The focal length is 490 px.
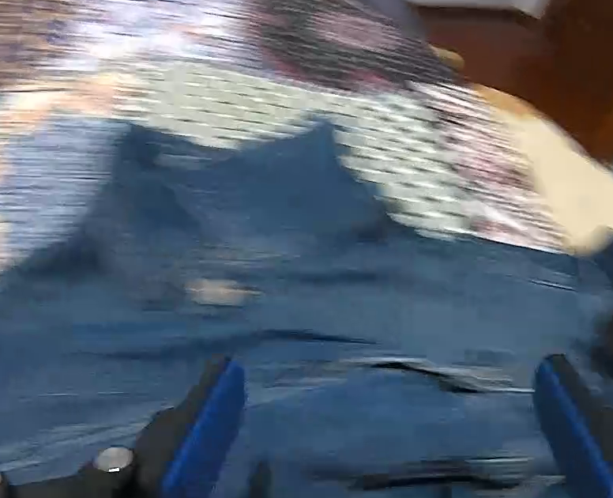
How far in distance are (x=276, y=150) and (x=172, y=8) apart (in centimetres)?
34.0

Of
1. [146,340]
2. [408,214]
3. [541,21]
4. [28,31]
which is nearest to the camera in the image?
[146,340]

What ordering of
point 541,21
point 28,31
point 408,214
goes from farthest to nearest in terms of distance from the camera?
point 541,21 → point 28,31 → point 408,214

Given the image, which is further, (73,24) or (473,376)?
(73,24)

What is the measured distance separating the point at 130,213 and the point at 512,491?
0.256 metres

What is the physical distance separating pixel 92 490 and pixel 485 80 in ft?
6.063

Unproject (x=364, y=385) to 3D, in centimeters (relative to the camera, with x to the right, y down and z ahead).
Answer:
(3.2, 7.9, 27.1)

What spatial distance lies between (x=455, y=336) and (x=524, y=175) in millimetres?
195

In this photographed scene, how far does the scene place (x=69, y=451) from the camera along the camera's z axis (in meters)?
0.231

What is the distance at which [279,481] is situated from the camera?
0.227 m

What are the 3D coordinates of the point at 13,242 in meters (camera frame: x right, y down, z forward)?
(-0.219, -0.003, 0.313)

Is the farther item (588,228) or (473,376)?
(588,228)

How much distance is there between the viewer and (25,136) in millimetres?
341

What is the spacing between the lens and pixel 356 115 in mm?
435

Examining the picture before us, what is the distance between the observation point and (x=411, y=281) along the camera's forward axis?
31.9 cm

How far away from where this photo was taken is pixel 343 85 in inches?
18.06

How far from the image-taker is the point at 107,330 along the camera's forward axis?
0.892 feet

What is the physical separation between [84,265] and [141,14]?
38.0 cm

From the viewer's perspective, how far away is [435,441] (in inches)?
9.60

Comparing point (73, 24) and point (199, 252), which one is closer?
point (199, 252)

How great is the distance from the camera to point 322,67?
18.55 inches

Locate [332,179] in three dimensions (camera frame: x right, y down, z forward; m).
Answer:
(0.017, -0.047, 0.326)

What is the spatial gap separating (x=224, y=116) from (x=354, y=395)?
0.238 meters
